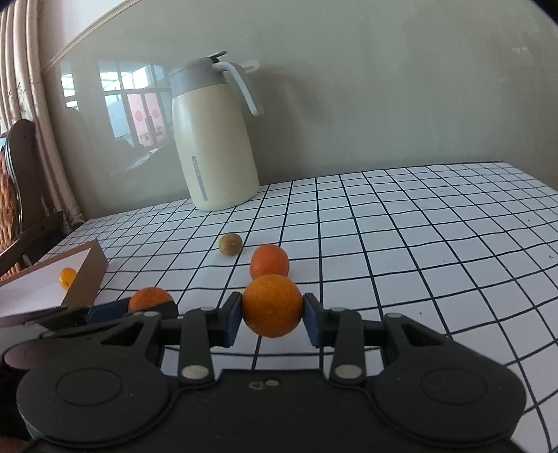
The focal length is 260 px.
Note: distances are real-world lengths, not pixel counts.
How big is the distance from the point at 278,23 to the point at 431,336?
55.8 centimetres

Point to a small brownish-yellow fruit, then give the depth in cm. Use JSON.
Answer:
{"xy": [230, 244], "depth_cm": 29.4}

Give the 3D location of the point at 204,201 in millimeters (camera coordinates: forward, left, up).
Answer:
(438, 120, 62)

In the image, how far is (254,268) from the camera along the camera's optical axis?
22.6cm

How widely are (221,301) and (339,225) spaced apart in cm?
17.0

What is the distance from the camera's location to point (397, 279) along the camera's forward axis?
0.21 metres

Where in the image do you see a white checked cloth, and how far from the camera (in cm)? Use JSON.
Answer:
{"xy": [418, 244], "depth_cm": 24.5}

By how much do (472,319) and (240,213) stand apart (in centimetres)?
35.2

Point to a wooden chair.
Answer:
(17, 195)

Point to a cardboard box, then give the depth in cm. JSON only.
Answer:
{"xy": [87, 275], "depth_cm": 27.0}

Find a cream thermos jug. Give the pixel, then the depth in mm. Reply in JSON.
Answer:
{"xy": [212, 139], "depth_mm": 392}

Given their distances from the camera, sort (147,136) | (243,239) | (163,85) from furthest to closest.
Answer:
(147,136)
(163,85)
(243,239)

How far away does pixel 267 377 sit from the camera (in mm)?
56

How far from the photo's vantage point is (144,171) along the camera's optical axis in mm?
578

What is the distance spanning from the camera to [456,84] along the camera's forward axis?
0.38 metres

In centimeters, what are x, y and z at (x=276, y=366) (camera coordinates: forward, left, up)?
(16.2, -0.2, -8.8)

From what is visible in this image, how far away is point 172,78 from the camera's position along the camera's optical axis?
0.36 meters

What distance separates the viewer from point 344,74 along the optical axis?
1.385ft

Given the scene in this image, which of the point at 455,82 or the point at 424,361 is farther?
the point at 455,82

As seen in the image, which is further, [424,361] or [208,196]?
[208,196]

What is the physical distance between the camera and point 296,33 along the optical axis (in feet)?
1.29

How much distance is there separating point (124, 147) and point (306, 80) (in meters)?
0.46
